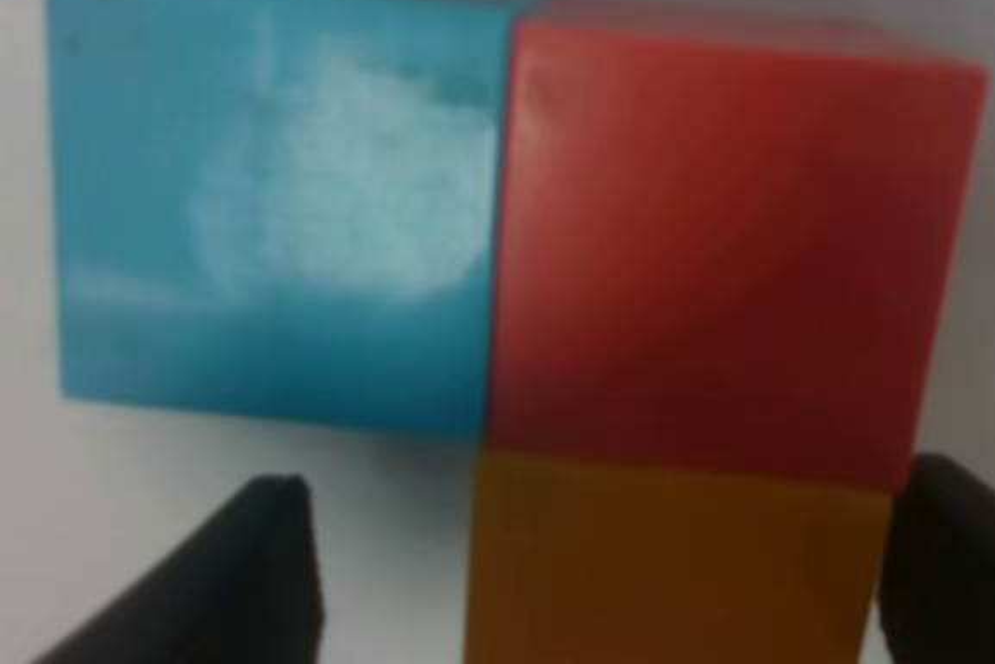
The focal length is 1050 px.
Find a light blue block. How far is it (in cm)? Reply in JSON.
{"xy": [278, 154], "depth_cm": 9.2}
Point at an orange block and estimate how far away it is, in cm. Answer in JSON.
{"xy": [607, 564], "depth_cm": 10.3}
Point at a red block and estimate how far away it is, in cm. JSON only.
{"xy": [733, 202], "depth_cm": 9.1}
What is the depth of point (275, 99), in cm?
9.1
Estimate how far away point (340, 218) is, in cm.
9.4
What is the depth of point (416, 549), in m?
0.161
